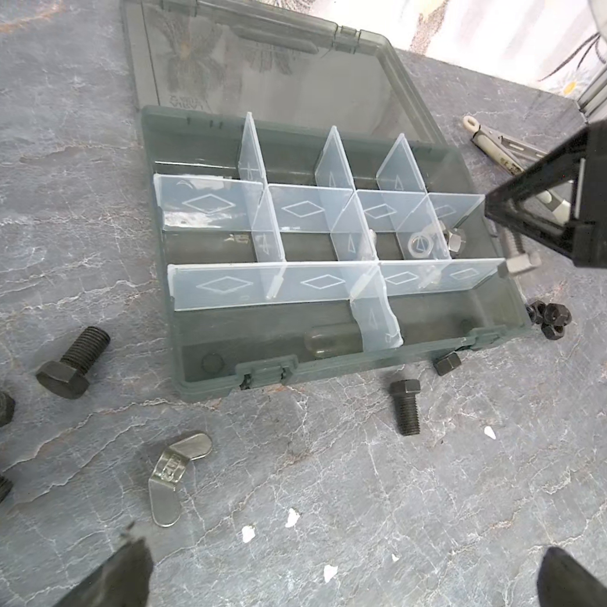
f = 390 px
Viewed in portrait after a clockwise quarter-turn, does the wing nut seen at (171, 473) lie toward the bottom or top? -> top
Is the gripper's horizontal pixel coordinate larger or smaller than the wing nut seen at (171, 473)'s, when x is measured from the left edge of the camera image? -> larger
